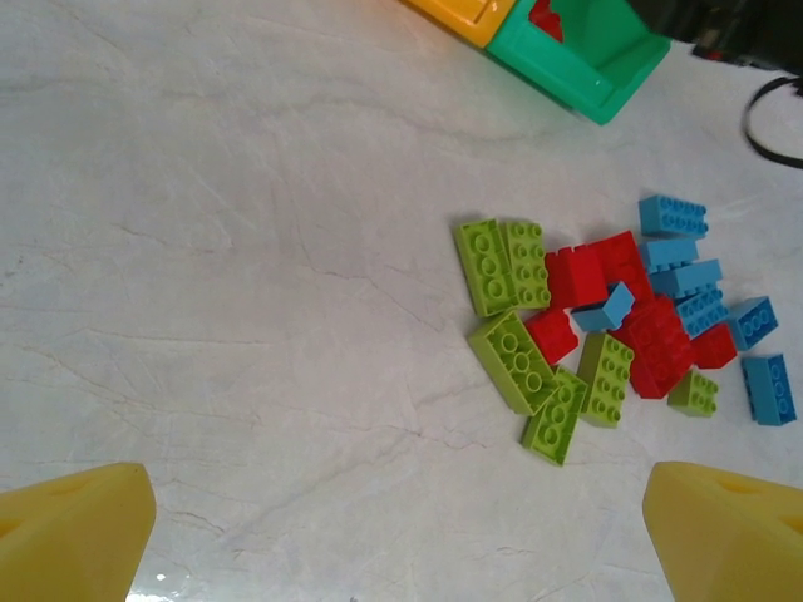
**To set a cup down as far from the light blue brick at (x=668, y=218) as possible, which side of the image should it go on, left or right?**
Left.

**A puck slides from the lime green lego at (x=606, y=360) horizontally toward the left border of the image. Will it go over the image's central vertical line?**
Yes.

